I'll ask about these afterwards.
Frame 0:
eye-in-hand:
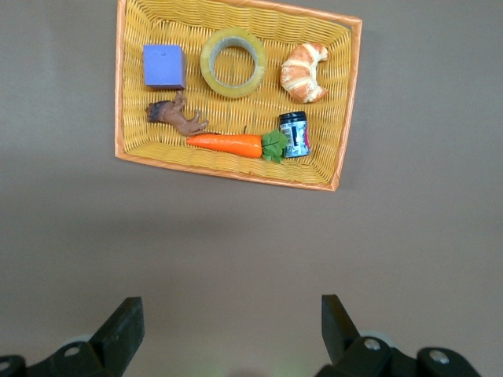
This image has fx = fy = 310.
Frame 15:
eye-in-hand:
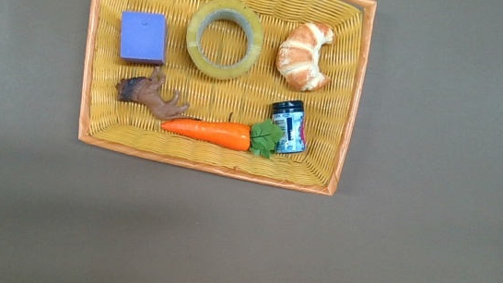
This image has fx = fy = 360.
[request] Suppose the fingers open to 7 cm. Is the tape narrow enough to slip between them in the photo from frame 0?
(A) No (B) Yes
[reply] (A) No
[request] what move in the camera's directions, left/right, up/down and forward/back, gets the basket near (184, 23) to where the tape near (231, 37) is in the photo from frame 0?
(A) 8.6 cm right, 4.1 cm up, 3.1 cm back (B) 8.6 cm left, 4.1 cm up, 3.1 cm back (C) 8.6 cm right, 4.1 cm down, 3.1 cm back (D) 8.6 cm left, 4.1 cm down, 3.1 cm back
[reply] (C) 8.6 cm right, 4.1 cm down, 3.1 cm back
